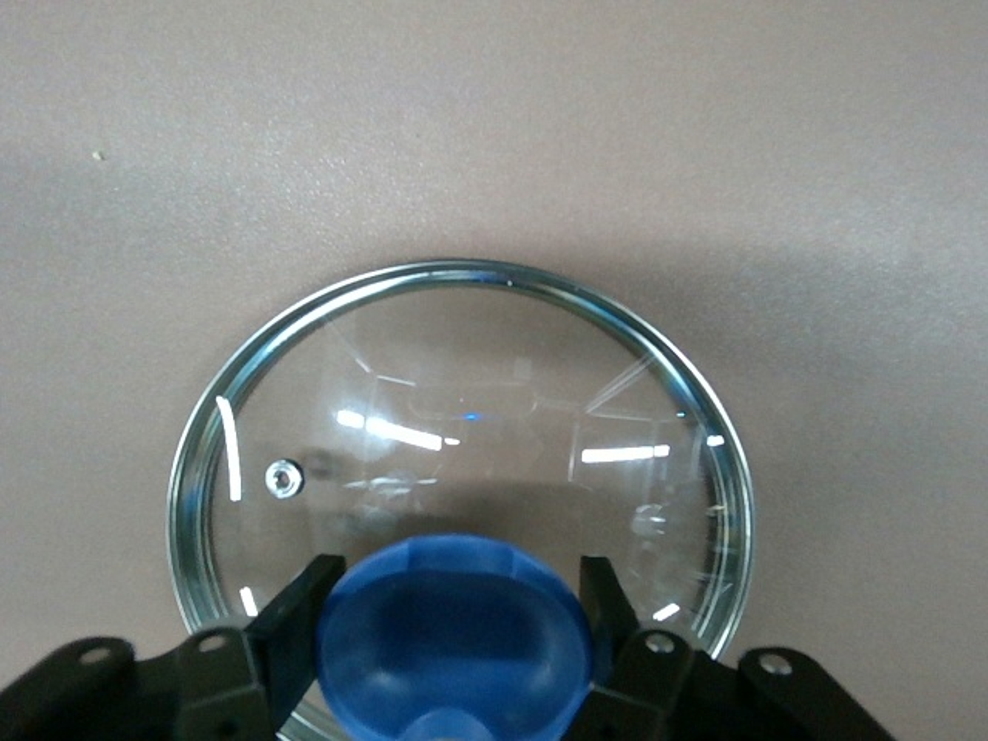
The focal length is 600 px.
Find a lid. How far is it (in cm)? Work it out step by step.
Position in the image: (479, 397)
Edges: (182, 437), (745, 465)
Size in pixels = sqrt((745 - 182)**2 + (465 - 437)**2) = 564 px
Physical size ~ 16.6 cm
Depth = focal length * physical size / size in pixels = 600 * 16.6 / 564 = 17.7 cm
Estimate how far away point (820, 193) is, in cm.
16.8
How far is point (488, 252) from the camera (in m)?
0.17
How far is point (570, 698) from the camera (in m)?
0.13
